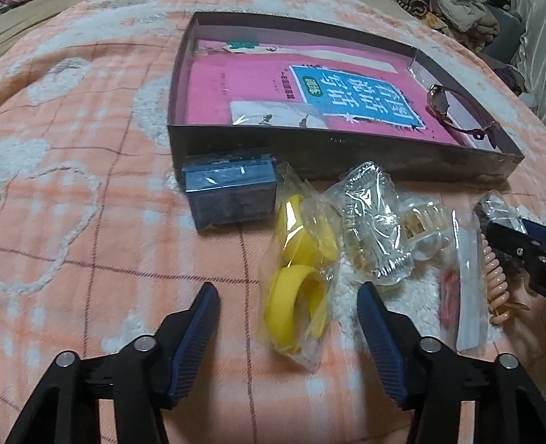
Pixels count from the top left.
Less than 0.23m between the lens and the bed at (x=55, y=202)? yes
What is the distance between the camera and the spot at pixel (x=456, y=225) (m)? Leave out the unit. 0.138
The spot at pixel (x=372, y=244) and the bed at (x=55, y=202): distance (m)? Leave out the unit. 0.176
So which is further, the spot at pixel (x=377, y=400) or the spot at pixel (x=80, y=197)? spot at pixel (x=80, y=197)
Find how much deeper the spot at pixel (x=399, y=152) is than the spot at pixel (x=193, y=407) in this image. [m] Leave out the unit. 0.061
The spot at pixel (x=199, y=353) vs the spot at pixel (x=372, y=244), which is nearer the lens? spot at pixel (x=199, y=353)
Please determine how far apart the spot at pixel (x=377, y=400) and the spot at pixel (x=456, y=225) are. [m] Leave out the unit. 0.103
